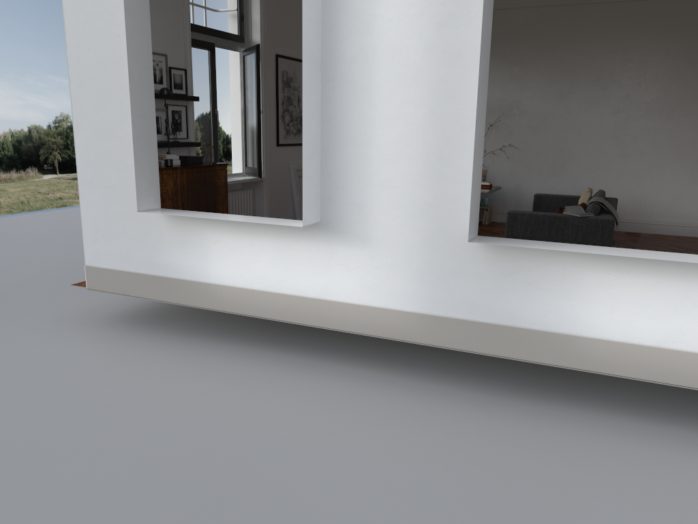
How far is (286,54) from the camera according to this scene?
29.9 feet

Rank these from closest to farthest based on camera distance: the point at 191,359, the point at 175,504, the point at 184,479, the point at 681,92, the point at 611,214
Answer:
1. the point at 175,504
2. the point at 184,479
3. the point at 191,359
4. the point at 611,214
5. the point at 681,92

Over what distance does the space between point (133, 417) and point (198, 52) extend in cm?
517

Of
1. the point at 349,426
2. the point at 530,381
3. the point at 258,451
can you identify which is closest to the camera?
the point at 258,451

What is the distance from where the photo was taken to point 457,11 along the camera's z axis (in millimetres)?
4117

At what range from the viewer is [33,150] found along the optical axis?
9151 mm

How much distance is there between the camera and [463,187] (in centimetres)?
435

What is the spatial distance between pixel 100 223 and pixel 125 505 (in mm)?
3348

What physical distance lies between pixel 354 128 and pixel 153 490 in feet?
9.36

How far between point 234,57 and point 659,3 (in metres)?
6.62

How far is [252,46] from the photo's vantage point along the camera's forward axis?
8.53 m

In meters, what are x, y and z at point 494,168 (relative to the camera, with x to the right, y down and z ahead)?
(2.64, -1.94, 10.95)

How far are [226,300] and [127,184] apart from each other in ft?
4.78

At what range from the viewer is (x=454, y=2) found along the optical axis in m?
4.11

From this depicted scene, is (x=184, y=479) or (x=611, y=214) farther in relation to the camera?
(x=611, y=214)

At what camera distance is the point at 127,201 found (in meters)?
5.68

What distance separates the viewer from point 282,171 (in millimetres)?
9401

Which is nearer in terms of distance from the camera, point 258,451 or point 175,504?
point 175,504

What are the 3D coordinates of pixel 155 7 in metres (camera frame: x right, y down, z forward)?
(-2.11, -2.91, 6.56)

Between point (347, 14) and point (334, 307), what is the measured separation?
88.6 inches

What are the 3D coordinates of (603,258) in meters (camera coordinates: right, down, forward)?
(1.71, -0.11, 4.06)

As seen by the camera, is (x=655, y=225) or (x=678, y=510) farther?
(x=655, y=225)

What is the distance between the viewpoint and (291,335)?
6.04 m
